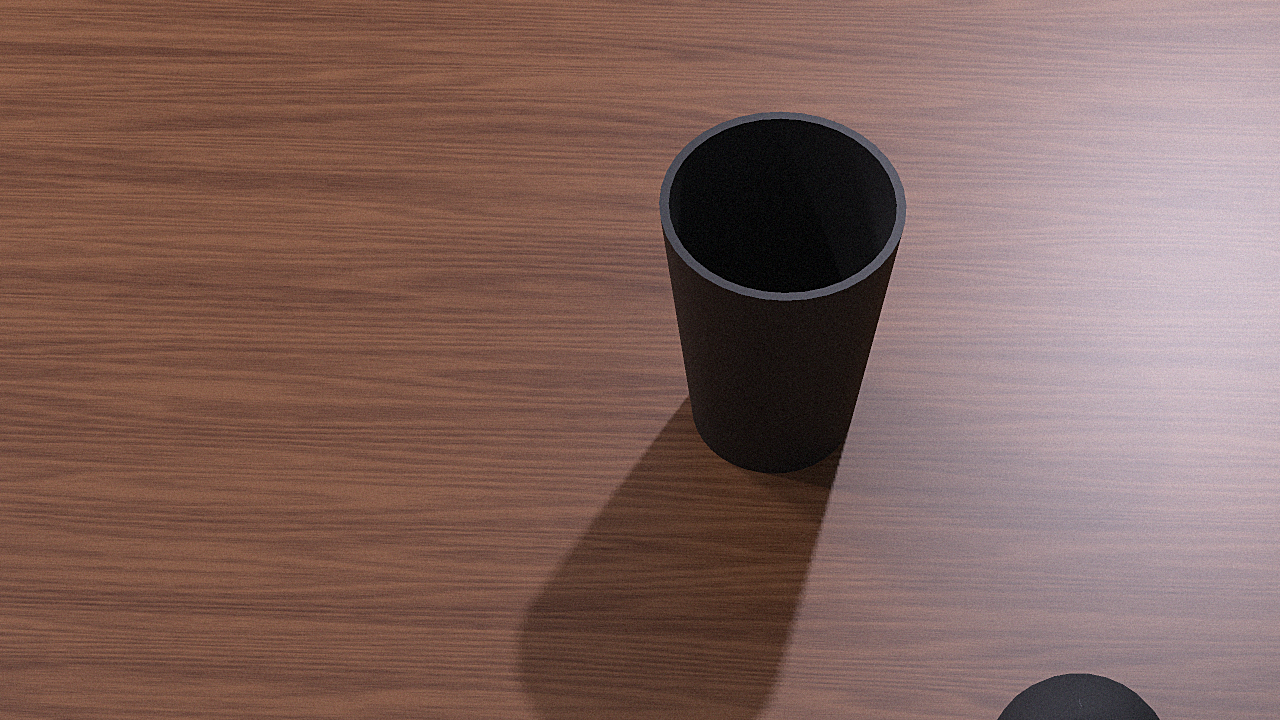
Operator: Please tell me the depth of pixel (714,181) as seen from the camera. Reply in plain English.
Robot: The camera sees pixel (714,181) at a depth of 1.077 m.
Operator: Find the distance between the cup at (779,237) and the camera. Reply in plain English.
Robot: Looking through the camera, the cup at (779,237) is about 1.105 m away.
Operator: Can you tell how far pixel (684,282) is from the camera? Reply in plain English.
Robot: Pixel (684,282) has a depth from the camera of 1.044 m.
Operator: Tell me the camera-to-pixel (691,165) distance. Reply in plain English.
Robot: The range from the camera to pixel (691,165) is 1.063 m.
